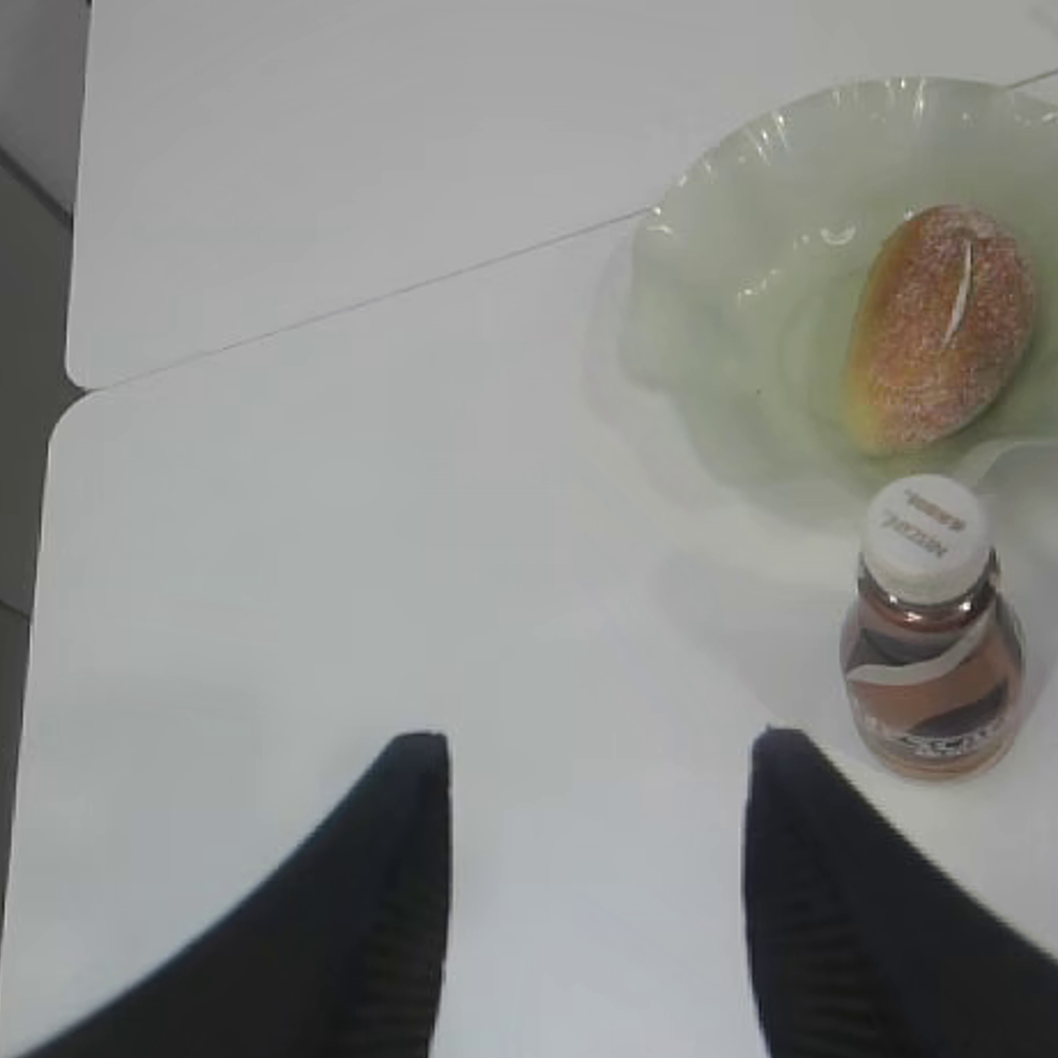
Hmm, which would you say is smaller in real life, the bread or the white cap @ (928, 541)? The white cap.
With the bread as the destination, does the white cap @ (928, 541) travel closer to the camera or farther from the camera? Farther.
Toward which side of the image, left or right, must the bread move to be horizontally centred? Left.
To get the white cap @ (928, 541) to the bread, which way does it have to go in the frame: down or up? Up.
